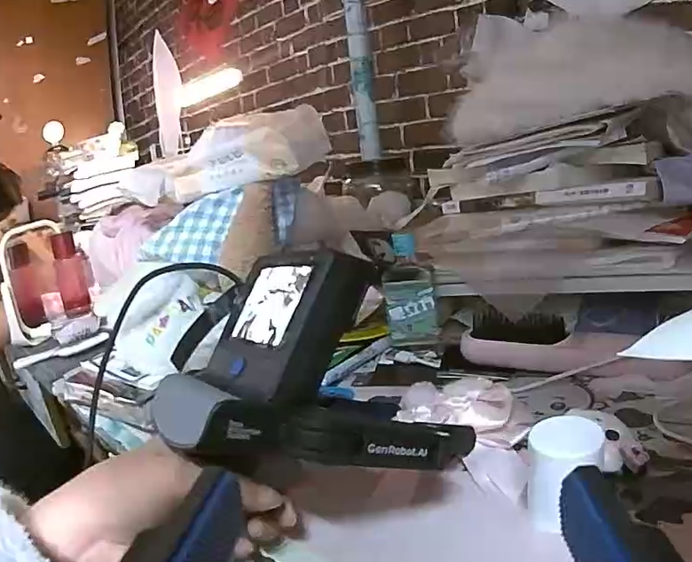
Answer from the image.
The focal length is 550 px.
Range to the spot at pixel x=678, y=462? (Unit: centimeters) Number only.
27.4
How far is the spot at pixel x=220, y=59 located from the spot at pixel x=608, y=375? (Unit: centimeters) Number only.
125.5
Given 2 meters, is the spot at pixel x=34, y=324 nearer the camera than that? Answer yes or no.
Yes
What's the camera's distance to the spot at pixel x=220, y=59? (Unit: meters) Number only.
1.311
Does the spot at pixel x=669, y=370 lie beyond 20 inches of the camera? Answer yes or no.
No
